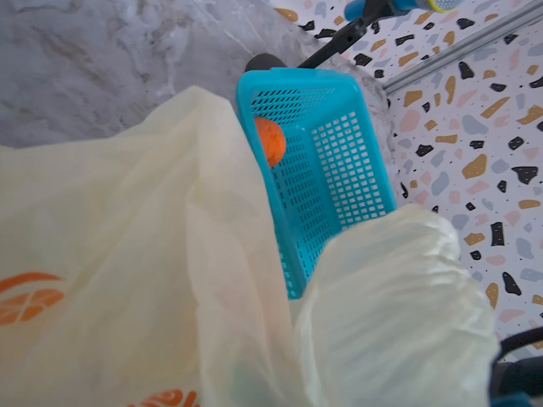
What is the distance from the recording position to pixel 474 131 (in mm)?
687

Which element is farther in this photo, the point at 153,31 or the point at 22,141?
the point at 153,31

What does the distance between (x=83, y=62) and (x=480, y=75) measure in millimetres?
838

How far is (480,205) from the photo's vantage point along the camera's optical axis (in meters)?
0.676

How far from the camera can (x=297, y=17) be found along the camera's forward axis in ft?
1.787

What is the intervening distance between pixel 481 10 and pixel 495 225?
451 mm

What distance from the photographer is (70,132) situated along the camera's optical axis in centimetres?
24.0

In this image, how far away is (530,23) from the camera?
0.615 m

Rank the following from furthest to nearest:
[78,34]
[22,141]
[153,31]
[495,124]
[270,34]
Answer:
1. [495,124]
2. [270,34]
3. [153,31]
4. [78,34]
5. [22,141]

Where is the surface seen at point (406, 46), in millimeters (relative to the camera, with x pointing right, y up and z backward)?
(335, 363, -672)

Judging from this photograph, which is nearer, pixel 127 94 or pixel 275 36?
pixel 127 94

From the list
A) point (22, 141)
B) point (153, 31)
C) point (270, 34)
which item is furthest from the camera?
point (270, 34)

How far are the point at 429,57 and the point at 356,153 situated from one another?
0.492 meters

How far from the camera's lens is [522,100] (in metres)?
0.628

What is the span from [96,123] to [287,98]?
0.712 ft

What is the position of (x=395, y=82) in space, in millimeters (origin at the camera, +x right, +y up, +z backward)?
(363, 330, -792)

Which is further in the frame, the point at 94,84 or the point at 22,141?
the point at 94,84

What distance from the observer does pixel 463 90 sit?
701 millimetres

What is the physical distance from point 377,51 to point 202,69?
0.518 m

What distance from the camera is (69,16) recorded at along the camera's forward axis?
0.253 m

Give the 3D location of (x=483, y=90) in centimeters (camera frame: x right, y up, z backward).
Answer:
(52.2, 26.2, -67.5)

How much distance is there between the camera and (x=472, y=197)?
68.7 cm

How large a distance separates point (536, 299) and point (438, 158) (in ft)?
1.191
